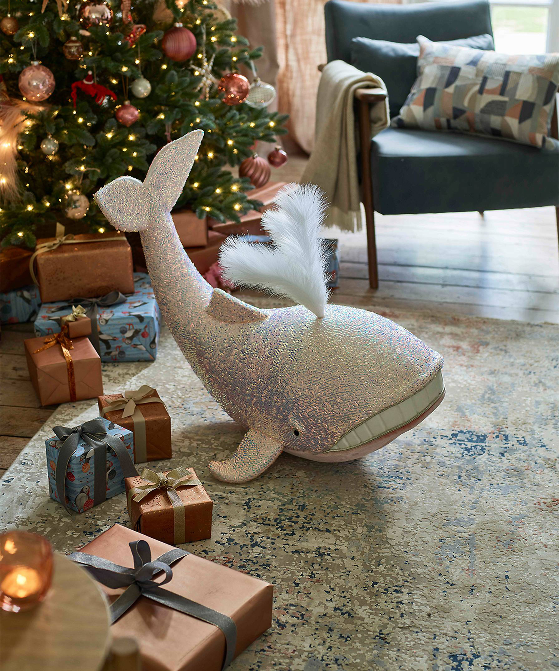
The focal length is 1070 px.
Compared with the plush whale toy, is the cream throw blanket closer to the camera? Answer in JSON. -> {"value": false}
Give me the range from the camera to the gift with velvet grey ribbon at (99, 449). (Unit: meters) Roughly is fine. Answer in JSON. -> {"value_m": 2.2}
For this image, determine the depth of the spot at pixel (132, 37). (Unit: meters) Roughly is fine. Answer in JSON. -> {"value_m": 2.8}
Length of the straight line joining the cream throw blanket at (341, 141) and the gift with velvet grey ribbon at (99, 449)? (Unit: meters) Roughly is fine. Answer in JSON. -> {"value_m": 1.4}
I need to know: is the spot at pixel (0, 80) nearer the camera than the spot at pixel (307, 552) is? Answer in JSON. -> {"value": false}
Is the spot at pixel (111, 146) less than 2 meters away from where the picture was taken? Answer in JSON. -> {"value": false}
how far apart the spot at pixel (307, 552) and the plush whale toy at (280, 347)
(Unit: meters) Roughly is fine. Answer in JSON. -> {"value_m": 0.4}
